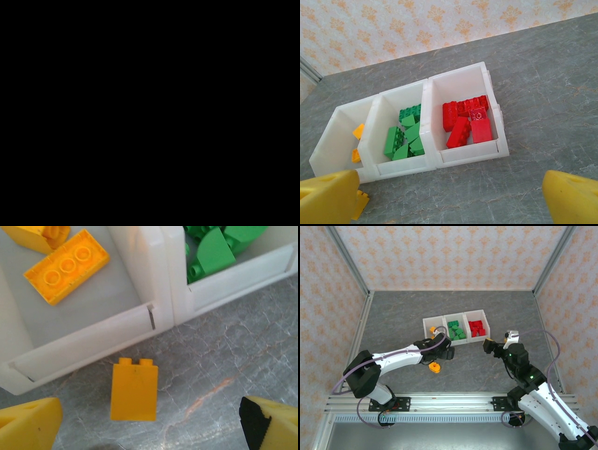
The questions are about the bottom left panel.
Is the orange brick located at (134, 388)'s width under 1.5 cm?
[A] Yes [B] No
B

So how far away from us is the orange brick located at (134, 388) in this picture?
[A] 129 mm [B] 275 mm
A

